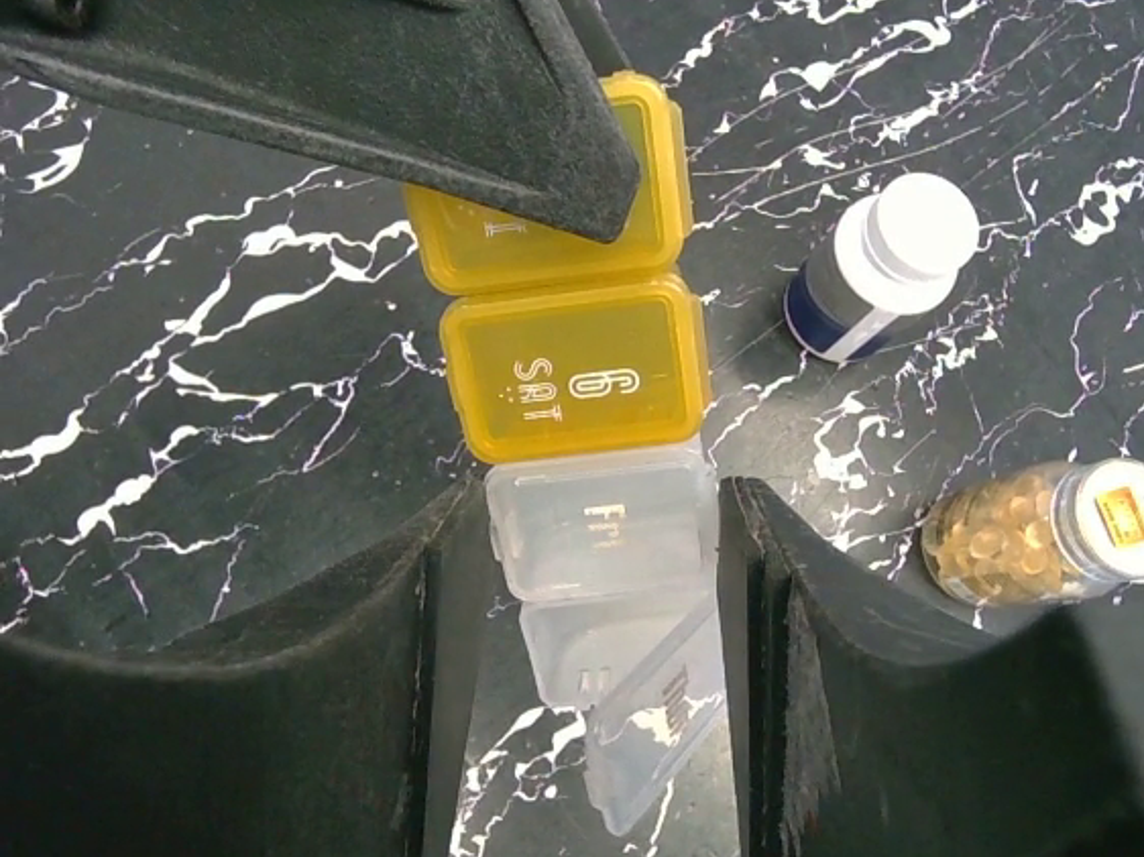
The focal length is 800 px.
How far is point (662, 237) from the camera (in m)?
0.120
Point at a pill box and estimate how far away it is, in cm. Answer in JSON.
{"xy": [558, 371], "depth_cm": 12.8}
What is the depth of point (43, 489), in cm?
28.9
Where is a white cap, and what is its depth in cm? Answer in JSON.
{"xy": [921, 229], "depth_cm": 28.1}
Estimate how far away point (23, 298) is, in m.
0.305
